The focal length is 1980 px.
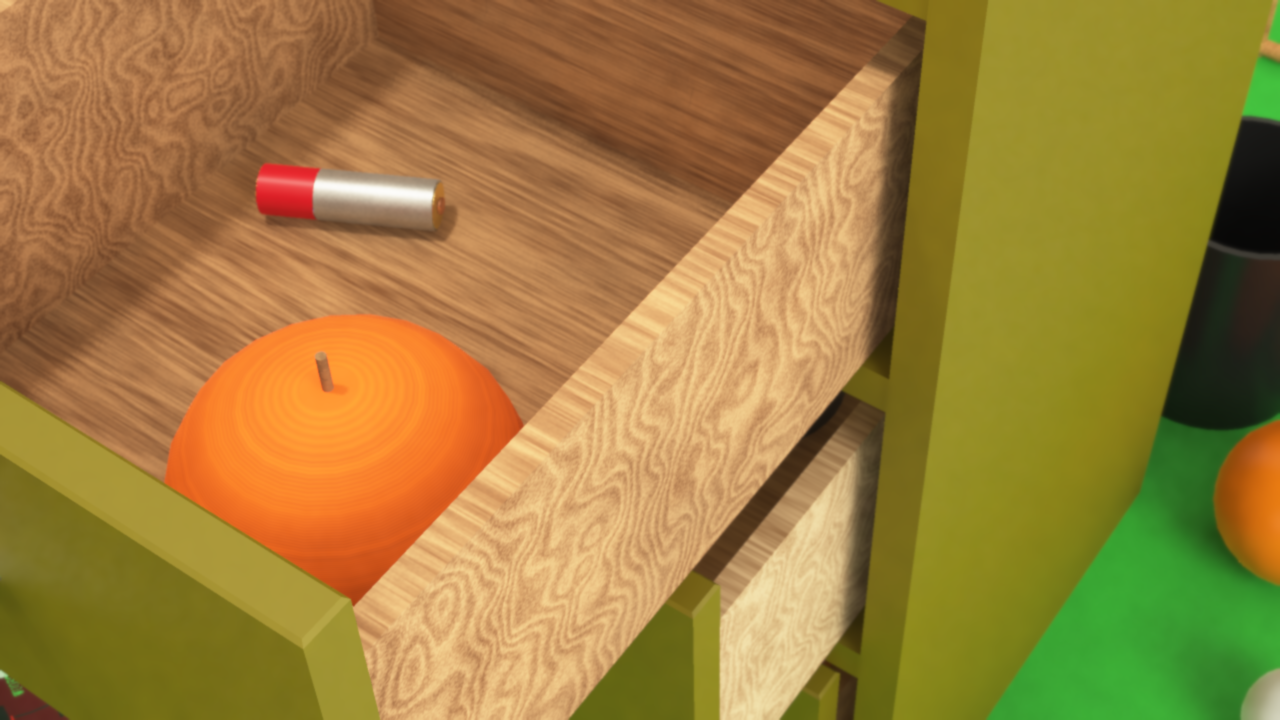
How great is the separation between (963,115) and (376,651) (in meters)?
0.177

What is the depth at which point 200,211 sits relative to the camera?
0.556 metres

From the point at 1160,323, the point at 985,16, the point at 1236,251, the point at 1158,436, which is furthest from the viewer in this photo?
the point at 1158,436

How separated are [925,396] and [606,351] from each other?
0.451 ft

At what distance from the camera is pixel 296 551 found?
0.402 meters

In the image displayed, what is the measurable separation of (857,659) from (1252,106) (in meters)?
0.489

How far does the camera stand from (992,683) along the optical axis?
740 mm

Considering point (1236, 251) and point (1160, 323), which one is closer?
point (1160, 323)

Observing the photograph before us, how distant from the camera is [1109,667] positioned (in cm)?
77.5

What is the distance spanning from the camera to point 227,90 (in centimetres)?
55.4

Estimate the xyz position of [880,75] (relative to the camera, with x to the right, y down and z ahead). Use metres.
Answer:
(0.054, -0.064, 0.447)

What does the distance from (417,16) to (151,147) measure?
0.093 meters

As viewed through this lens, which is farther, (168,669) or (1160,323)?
(1160,323)

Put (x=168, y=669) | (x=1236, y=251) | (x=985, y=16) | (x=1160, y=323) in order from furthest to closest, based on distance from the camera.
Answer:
(x=1236, y=251) → (x=1160, y=323) → (x=985, y=16) → (x=168, y=669)

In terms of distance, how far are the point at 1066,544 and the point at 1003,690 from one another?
0.066 meters

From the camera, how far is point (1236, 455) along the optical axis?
2.564 feet

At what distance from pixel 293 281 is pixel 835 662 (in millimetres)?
213

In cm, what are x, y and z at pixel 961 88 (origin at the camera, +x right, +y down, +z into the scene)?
(7.0, -5.9, 42.9)

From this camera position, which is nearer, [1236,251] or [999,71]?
[999,71]

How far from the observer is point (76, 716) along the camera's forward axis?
44.5cm

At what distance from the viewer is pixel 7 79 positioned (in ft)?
1.581

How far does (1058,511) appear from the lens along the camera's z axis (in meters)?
0.703

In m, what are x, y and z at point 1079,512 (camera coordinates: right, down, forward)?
(0.163, 0.057, 0.737)
